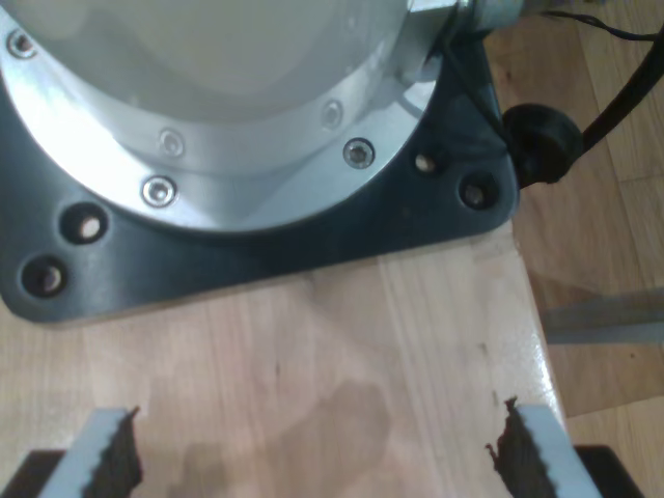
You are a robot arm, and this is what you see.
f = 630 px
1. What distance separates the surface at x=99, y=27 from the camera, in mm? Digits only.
106
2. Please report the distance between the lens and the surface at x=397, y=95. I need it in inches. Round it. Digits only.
7
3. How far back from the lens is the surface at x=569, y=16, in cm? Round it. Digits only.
111
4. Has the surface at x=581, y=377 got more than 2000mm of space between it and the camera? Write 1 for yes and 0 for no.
0
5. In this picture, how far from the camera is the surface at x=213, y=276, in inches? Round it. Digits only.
7
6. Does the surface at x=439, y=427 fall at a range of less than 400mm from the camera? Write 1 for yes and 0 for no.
1
